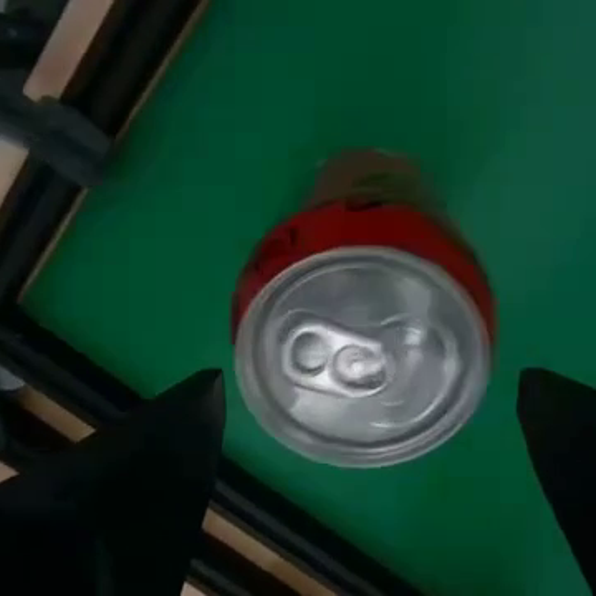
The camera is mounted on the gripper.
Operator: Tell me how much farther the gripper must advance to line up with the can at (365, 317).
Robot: About 1.0 cm
